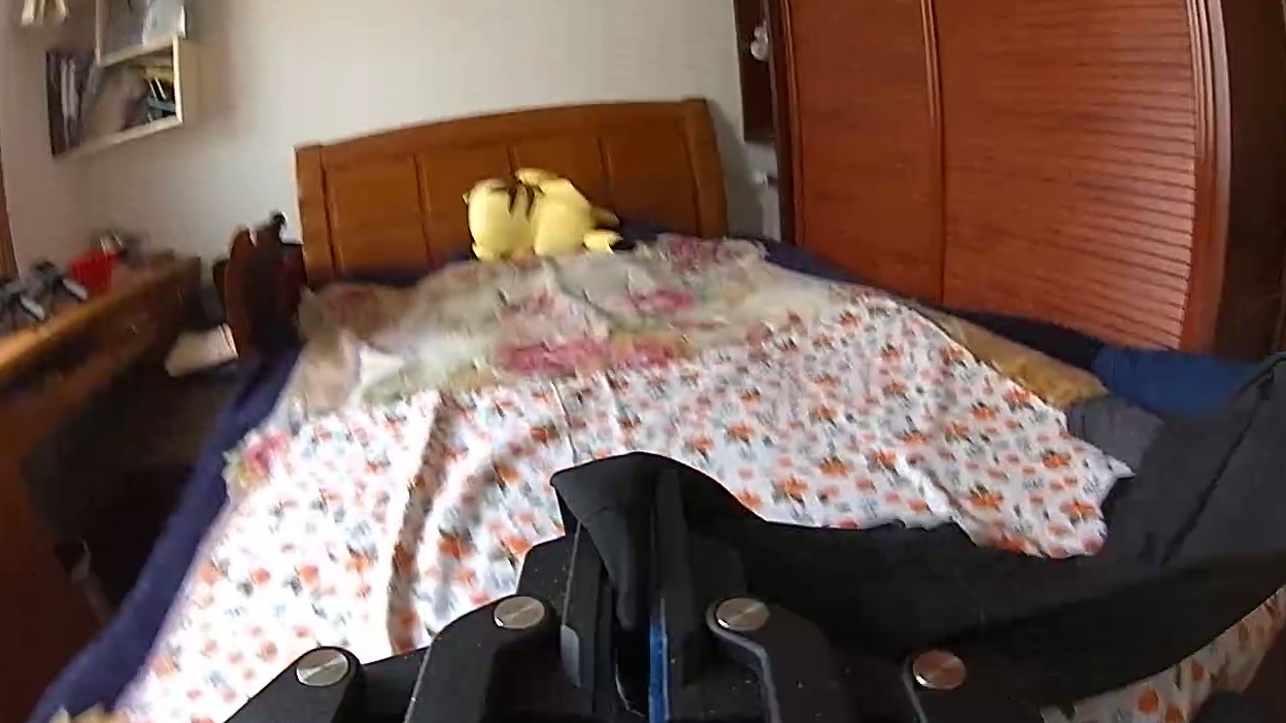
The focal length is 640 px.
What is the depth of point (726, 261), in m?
1.827
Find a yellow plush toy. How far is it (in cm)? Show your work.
Pixel: (536, 211)
Edge pixels: (468, 220), (594, 206)
Size in pixels = sqrt((594 - 468)^2 + (220 - 206)^2) = 127 px
Real size ≈ 39.2 cm
Depth = focal length * real size / size in pixels = 640 * 39.2 / 127 = 197.5 cm
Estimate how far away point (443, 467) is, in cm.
86.5
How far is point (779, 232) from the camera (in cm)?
207.1
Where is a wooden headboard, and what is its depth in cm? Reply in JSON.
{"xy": [381, 202], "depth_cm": 200.6}
